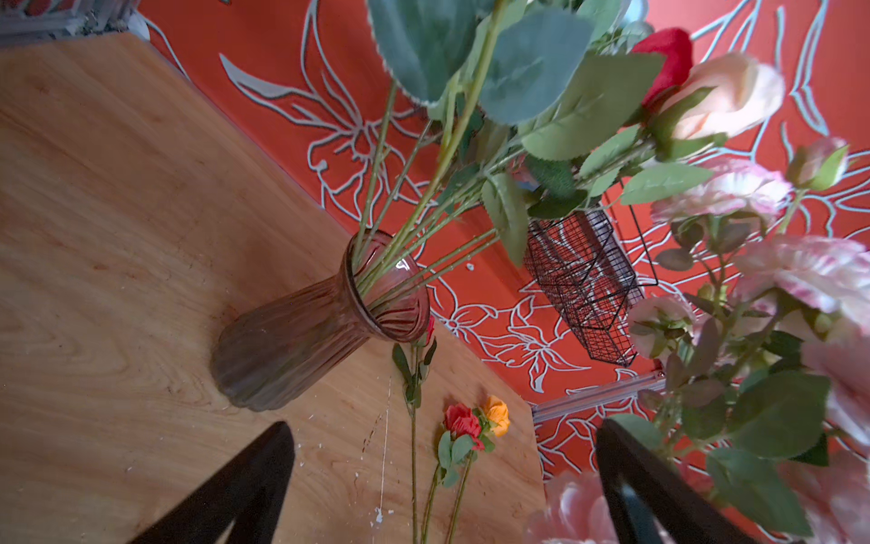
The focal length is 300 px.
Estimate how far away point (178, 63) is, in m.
0.437
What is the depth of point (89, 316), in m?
0.257
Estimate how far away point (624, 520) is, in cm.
7.9
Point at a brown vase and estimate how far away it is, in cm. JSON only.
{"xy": [302, 330], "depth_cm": 26.6}
